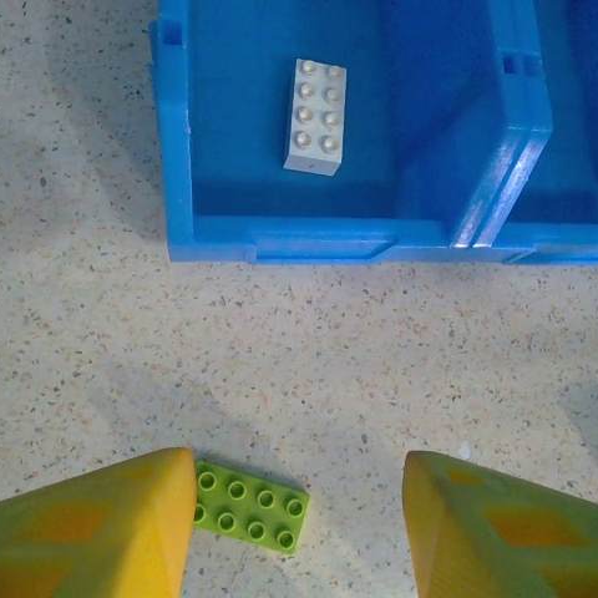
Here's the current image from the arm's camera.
Input: Is the white lego at pixel (315, 97) too wide to fit in the gripper, which opens to 3 inches? Return a boolean.
Output: false
Input: Image question: is the lime green lego at pixel (252, 505) up or down from the tray at pixel (304, 237)?
Output: down
Input: Looking at the picture, is the tray at pixel (304, 237) down or up from the white lego at pixel (315, 97)? Just say which.
Output: down
